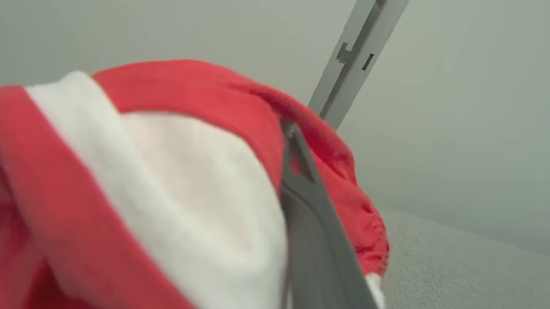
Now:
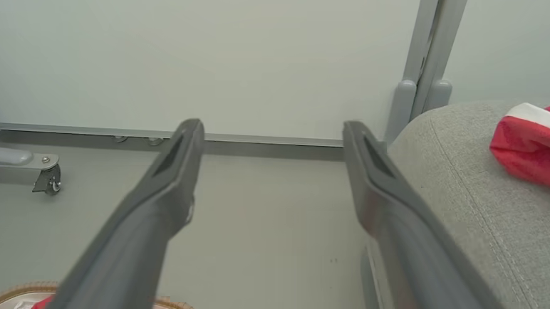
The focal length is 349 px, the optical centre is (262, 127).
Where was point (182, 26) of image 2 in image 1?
[89, 42]
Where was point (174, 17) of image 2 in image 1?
[82, 30]
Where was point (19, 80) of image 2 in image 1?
out of view
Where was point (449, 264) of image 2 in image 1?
on the gripper
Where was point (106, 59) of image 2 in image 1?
out of view
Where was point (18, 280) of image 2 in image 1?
out of view
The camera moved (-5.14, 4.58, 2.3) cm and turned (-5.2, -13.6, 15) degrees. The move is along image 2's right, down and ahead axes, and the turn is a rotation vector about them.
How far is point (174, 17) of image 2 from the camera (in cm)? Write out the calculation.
In image 1: (82, 30)
Lens distortion: small
Corrected for the turn = (82, 30) rotated by (5.2, 13.6, -15) degrees = (153, 43)
Disparity in y = 43 - 17 = 26 px
Pixels from centre = 43 - 127 = -84 px
Depth = (focal length · move down - pixels from centre · move ahead) / disparity = (349 · 4.58 - (-84) · 2.3) / 26 = (1598.42 - (-193.2)) / 26 = 1791.62 / 26 = 68.9 cm
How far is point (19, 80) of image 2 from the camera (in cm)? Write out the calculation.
In image 1: out of view, so can't triangulate
Depth by eye ≈ 80.8 cm
